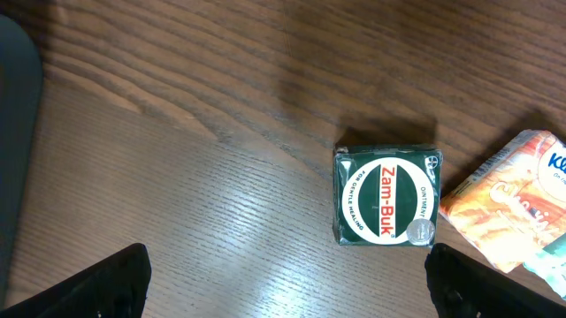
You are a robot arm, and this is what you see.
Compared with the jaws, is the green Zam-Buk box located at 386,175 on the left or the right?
I'm going with right.

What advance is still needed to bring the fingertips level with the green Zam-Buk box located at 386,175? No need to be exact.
Approx. 0.08 meters.

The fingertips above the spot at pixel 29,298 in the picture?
Yes.

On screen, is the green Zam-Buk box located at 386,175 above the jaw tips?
Yes.

